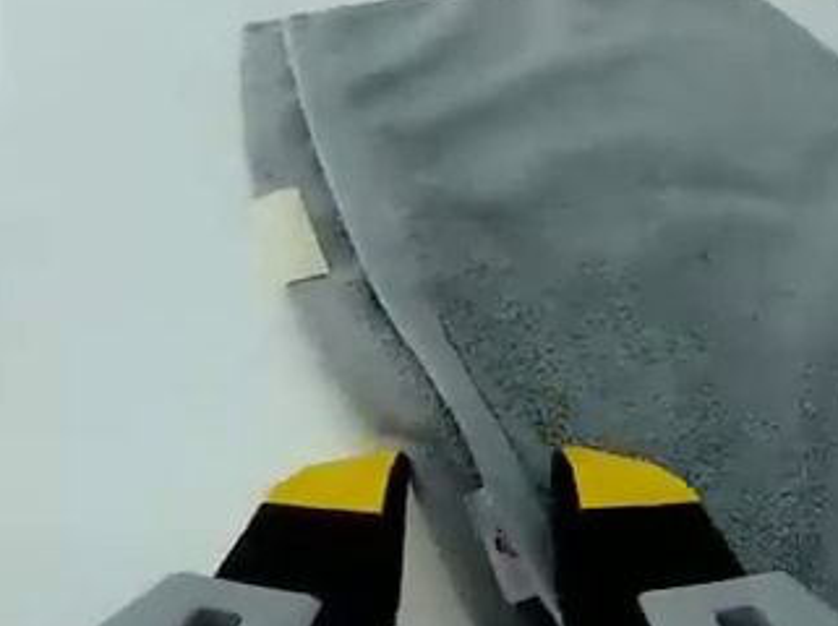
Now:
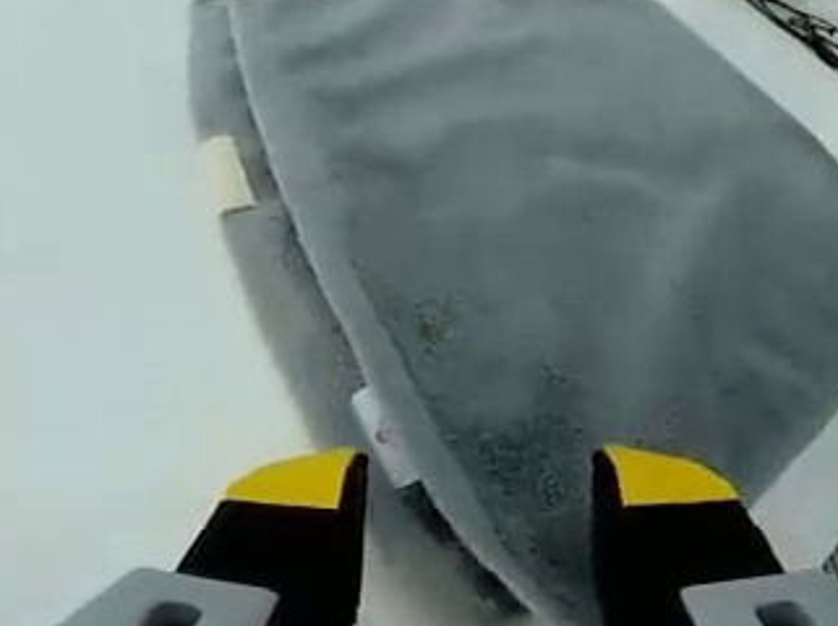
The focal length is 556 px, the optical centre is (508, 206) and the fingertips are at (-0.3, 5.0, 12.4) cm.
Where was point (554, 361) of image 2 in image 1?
[684, 426]
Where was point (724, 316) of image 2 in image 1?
out of view
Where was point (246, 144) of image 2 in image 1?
[313, 197]
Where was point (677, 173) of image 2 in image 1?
[796, 181]
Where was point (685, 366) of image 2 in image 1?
[820, 412]
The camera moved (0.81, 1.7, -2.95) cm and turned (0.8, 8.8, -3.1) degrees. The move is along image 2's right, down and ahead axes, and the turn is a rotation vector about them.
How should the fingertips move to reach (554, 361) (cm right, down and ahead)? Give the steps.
Same point in image 1: (684, 426)
Lens distortion: too large to triangulate
Estimated depth ≈ 17.3 cm
Right of the camera ≈ 1.5 cm
Down from the camera ≈ 5.0 cm
From the fingertips = (right, down, depth) - fingertips = (1.5, 5.0, 17.3) - (-0.3, 5.0, 12.4) = (1.8, 0.0, 4.9) cm
If I closed now, would that point be between the fingertips? no
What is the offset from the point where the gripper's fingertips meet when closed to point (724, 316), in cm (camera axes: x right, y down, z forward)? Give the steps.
Same point in image 1: out of view, so can't triangulate
Estimated depth ≈ 20.9 cm
Right of the camera ≈ 8.7 cm
Down from the camera ≈ 4.5 cm
From the fingertips = (right, down, depth) - fingertips = (8.7, 4.5, 20.9) - (-0.3, 5.0, 12.4) = (9.0, -0.5, 8.5) cm
If I closed now, would that point be between the fingertips? no
